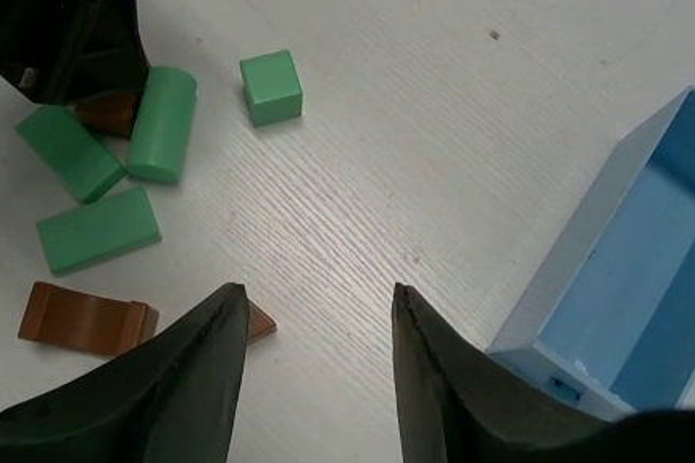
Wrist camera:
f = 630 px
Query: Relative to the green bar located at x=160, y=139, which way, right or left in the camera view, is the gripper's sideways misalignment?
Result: right
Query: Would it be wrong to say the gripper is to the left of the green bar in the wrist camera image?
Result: yes
